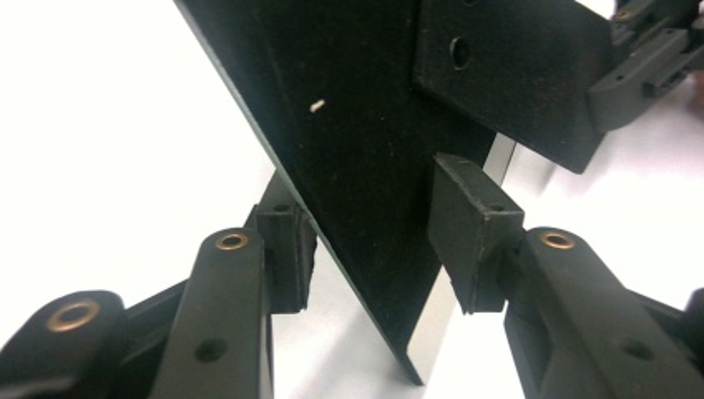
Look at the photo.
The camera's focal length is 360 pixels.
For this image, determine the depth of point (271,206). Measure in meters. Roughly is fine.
I'd say 0.08 m.

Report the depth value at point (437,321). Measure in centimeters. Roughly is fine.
13 cm from the camera.

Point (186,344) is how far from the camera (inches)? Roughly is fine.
Approximately 2 in.

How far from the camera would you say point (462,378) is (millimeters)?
Roughly 130 mm.

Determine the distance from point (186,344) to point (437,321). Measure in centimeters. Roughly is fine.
My estimate is 10 cm.

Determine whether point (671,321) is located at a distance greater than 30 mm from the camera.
yes

